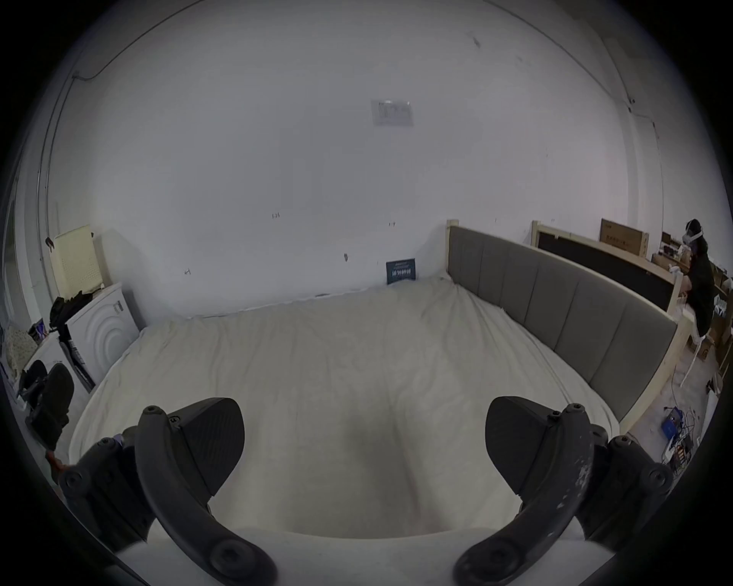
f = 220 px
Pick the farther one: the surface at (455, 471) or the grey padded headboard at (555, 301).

the grey padded headboard at (555, 301)

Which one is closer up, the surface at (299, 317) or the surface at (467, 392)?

the surface at (467, 392)

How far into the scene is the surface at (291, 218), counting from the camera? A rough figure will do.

104cm

